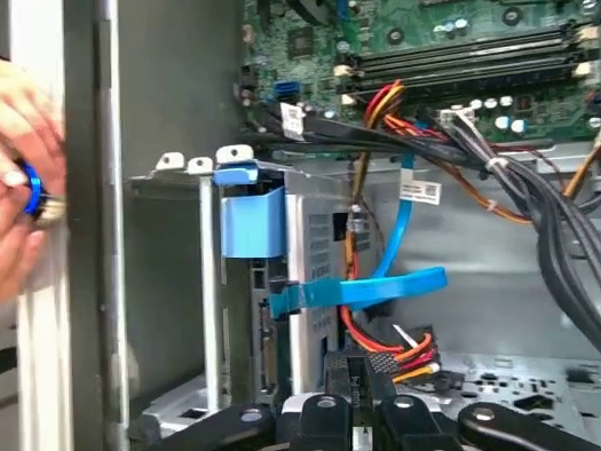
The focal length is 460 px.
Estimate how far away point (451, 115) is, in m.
0.272
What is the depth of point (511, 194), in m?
0.224
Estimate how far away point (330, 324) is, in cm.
23.2
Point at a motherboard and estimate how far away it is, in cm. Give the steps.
Position in the image: (474, 10)
Edges: (244, 30), (598, 30)
Span in the image = 598 - 244 = 354 px
True span ≈ 24.0 cm
Depth = focal length · true span / span in the image = 460 · 24.0 / 354 = 31.2 cm
